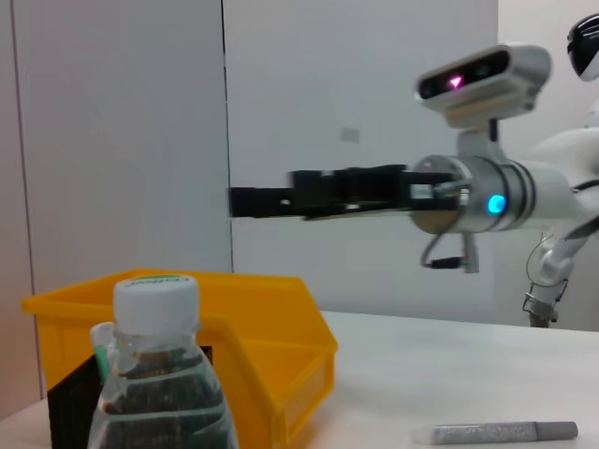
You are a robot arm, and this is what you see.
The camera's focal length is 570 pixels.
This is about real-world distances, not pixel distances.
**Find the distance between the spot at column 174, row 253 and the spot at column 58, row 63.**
Looks like 29.1 cm.

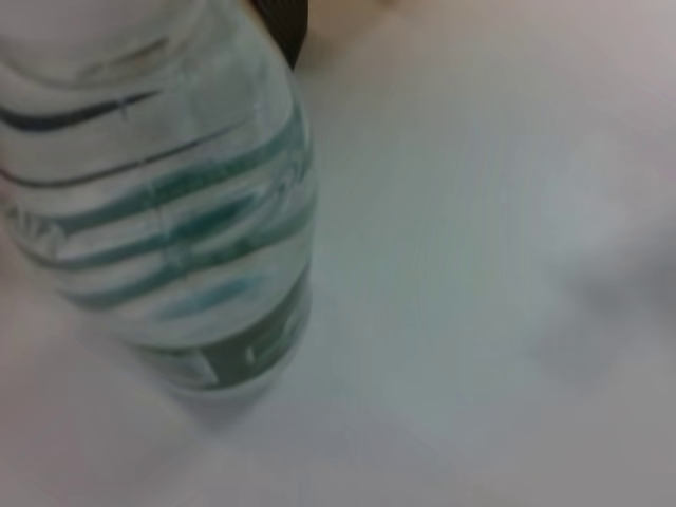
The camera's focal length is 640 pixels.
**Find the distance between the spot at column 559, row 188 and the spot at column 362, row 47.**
Looks like 9.8 cm.

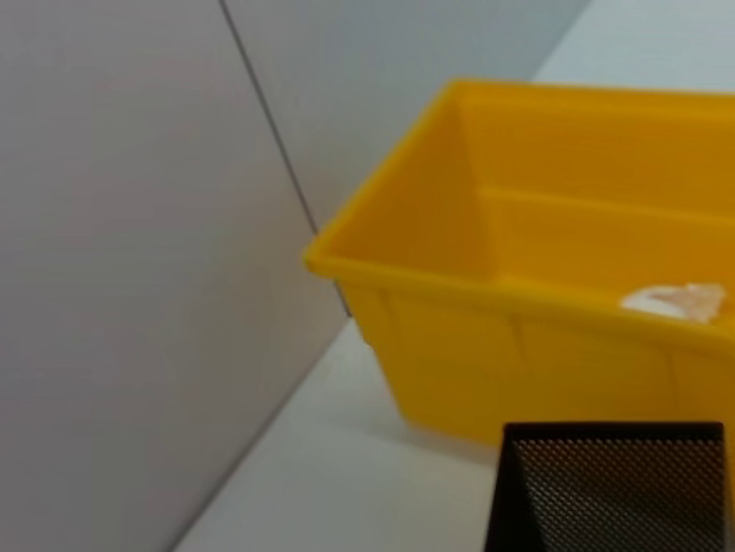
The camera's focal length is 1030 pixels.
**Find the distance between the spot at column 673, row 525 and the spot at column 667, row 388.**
Looks like 5.0 cm.

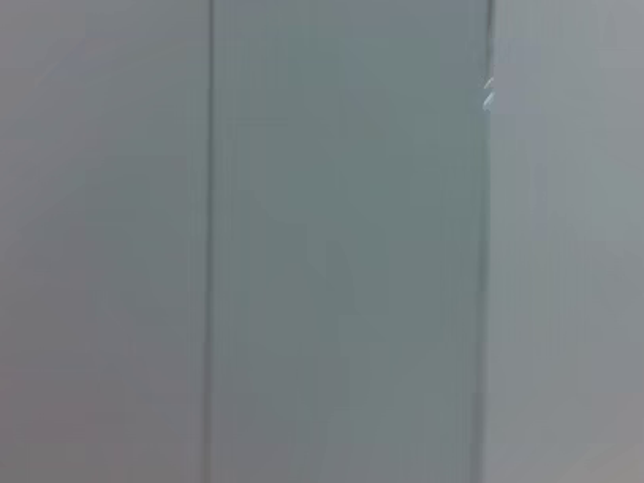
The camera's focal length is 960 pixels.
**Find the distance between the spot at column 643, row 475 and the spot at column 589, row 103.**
Looks like 33.3 cm.

